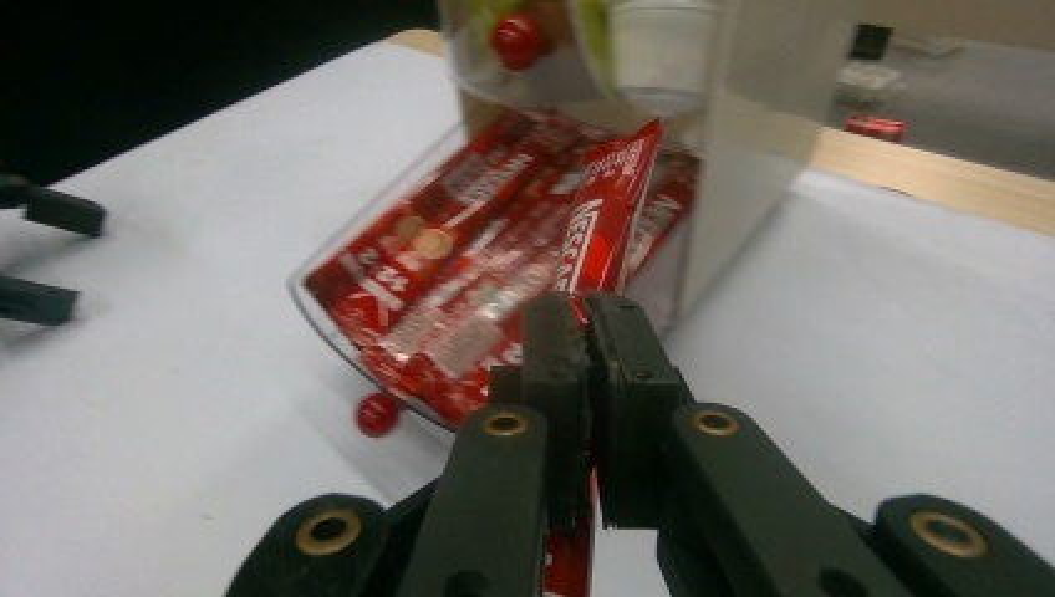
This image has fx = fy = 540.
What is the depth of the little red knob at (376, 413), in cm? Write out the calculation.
Real span ≈ 1.5 cm
Endpoints: (363, 400), (391, 428)
Span in the image = √((391 - 363)² + (428 - 400)²) = 40 px
Distance = focal length · real span / span in the image = 540 · 1.5 / 40 = 20.2 cm
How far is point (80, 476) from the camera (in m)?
0.238
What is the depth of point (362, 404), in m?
0.203
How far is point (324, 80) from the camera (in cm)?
50.8
